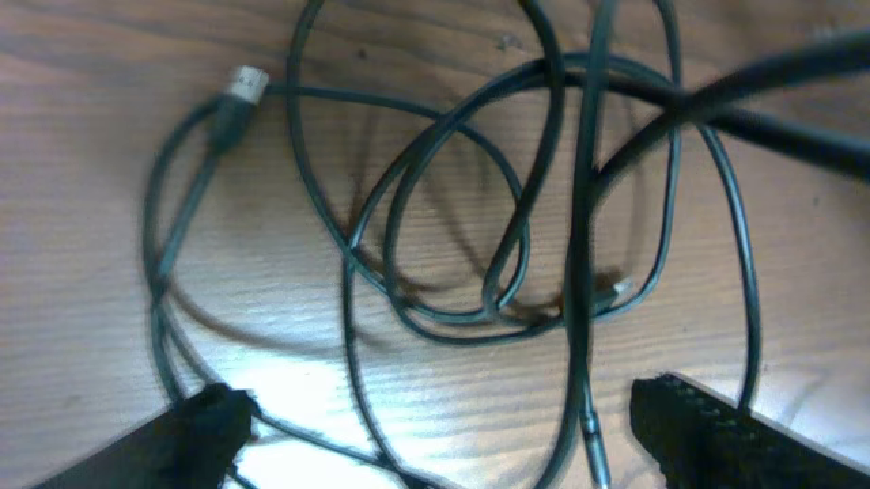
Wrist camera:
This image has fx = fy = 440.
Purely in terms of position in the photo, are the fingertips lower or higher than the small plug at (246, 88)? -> In the photo, the fingertips appear lower than the small plug at (246, 88).
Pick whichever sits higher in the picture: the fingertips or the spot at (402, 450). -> The fingertips are higher in the picture.
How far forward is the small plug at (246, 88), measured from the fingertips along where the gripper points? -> Still 11 cm.
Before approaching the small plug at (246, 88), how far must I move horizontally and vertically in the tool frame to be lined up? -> Move the gripper 7 cm to the left and 5 cm up.
